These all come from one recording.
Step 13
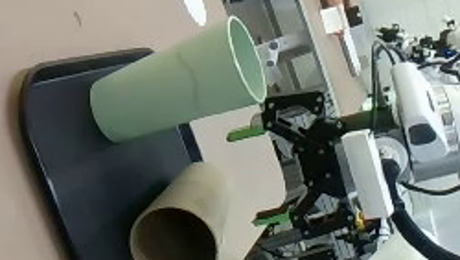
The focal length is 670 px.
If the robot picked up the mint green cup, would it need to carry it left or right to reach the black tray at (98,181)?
Left
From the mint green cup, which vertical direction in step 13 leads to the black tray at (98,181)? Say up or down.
Down
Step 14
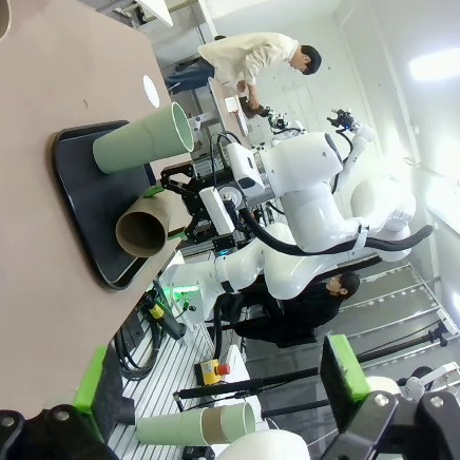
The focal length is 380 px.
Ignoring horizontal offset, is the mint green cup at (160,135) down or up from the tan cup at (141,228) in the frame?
Up
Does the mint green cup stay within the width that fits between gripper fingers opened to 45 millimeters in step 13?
No
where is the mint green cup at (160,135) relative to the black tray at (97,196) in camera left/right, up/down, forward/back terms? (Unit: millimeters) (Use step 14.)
108 millimeters right, 94 millimeters up and 25 millimeters back
